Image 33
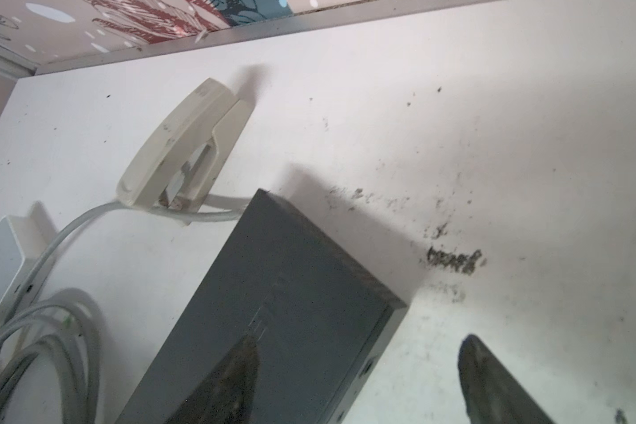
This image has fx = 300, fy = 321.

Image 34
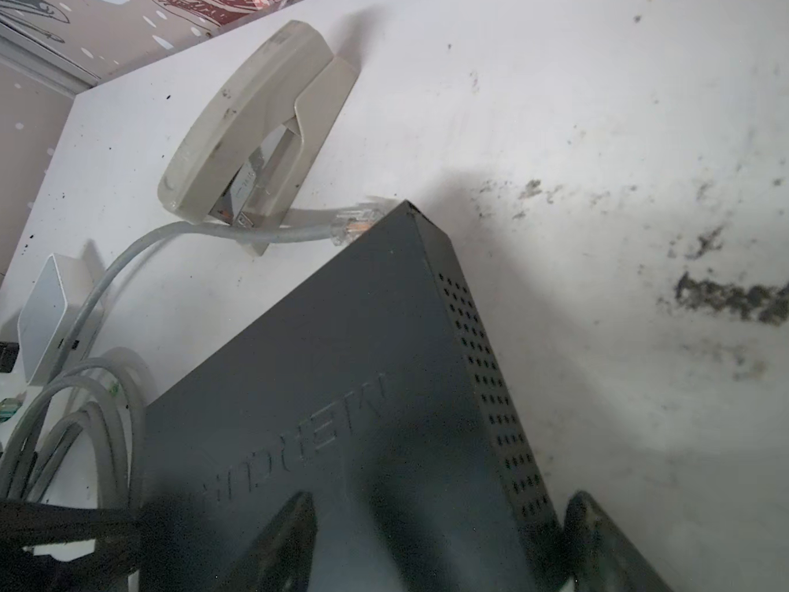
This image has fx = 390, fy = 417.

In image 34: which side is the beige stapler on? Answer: Left.
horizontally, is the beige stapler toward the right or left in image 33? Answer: Left.
